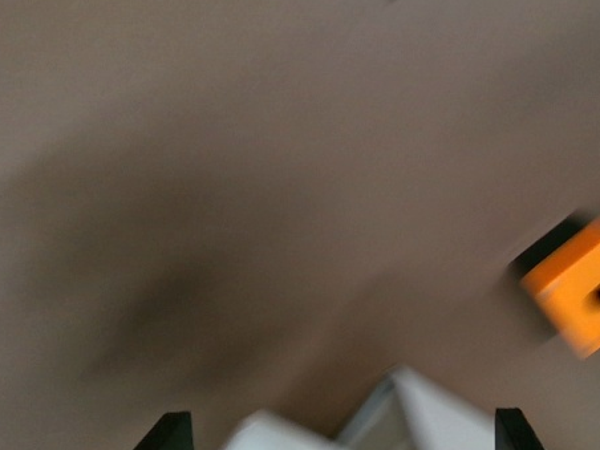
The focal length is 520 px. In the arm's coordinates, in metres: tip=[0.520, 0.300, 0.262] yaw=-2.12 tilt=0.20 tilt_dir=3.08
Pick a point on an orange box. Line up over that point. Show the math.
Orange box: at (594, 286)
Where the gripper would land: (331, 211)
Gap right in the picture ≈ 0.202 m
Gap up in the picture ≈ -0.053 m
Picture right, in the arm's axes = (cos(yaw), sin(yaw)) = (cos(-2.12), sin(-2.12)) = (-0.522, -0.853)
Picture up, in the arm's axes = (-sin(yaw), cos(yaw)) = (0.853, -0.522)
Move = gap right * picture right + gap up * picture up = 0.202 * (-0.522, -0.853) + (-0.053) * (0.853, -0.522) = (-0.151, -0.145) m
Goal = tip + move = (0.520, 0.300) + (-0.151, -0.145) = (0.369, 0.155) m
Distance to move = sqrt((-0.151)^2 + (-0.145)^2) = 0.209 m
Lined up to begin with (within 0.02 m)? 0.209 >= 0.02, so no
